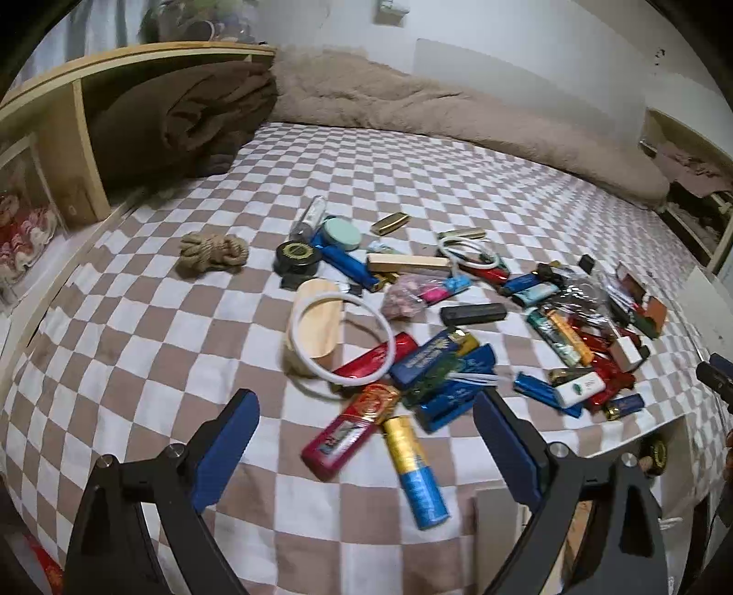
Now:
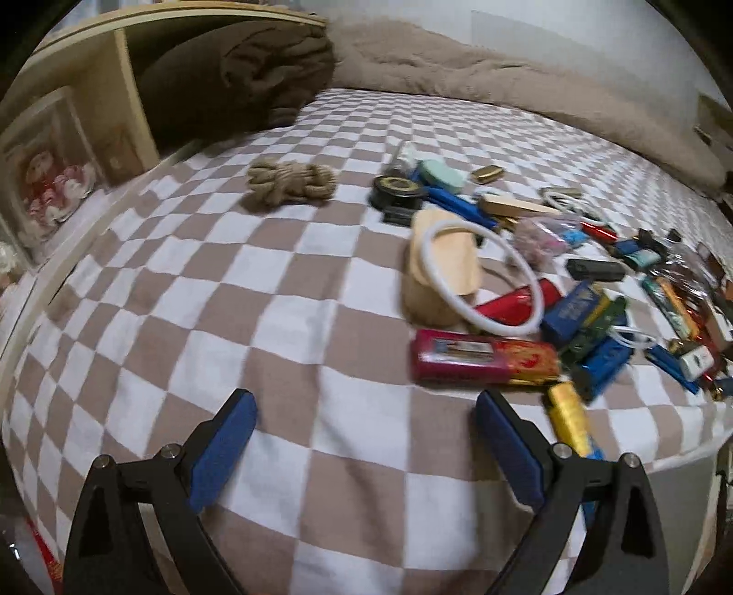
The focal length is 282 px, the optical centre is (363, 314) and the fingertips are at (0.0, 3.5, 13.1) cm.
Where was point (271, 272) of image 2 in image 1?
[197, 334]
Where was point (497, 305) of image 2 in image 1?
[354, 360]
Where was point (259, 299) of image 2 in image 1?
[189, 356]
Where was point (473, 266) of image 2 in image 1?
[333, 331]
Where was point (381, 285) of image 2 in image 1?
[270, 345]
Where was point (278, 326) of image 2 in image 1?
[202, 377]
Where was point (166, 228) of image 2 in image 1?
[119, 287]
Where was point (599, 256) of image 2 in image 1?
[482, 298]
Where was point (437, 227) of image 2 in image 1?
[309, 300]
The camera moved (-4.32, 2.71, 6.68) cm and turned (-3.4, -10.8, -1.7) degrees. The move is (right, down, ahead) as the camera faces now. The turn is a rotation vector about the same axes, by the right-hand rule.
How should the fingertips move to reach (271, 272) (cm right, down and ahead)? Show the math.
Match in image 1: (197, 334)
Lens distortion: too large to triangulate
Estimated depth ≈ 16.6 cm
Right of the camera ≈ -5.6 cm
Down from the camera ≈ -2.6 cm
From the fingertips = (right, down, depth) − fingertips = (-5.6, -2.6, 16.6) − (0.0, 3.5, 13.1) = (-5.6, -6.1, 3.5) cm
Would closing now pinch that exact spot? no
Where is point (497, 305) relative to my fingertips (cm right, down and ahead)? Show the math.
Match in image 1: (354, 360)
Lens distortion: too large to triangulate
Estimated depth ≈ 14.7 cm
Right of the camera ≈ 7.6 cm
Down from the camera ≈ -0.5 cm
From the fingertips = (right, down, depth) − fingertips = (7.6, -0.5, 14.7) − (0.0, 3.5, 13.1) = (7.6, -4.0, 1.6) cm
Would closing now pinch that exact spot? no
